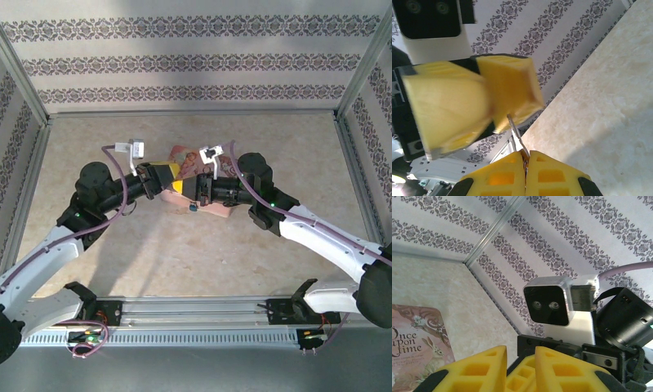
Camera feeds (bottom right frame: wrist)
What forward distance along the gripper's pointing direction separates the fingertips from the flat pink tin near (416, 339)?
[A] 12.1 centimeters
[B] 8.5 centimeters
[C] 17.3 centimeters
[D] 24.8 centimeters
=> C
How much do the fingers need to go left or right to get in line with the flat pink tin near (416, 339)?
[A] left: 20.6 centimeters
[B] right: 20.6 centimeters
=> A
